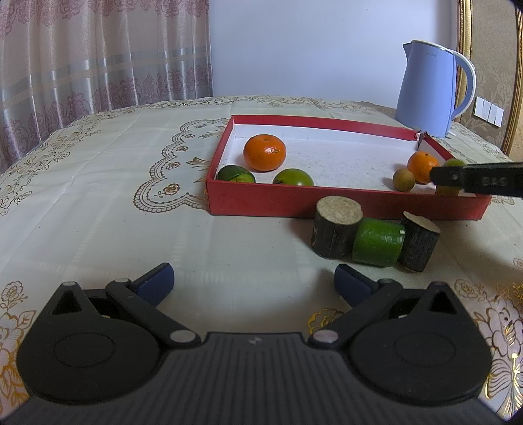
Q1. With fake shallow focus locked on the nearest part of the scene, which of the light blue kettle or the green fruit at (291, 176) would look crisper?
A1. The green fruit.

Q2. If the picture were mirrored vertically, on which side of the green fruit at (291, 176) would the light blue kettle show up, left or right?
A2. Right.

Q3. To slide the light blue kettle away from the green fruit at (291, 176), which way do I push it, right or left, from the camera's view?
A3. Right.

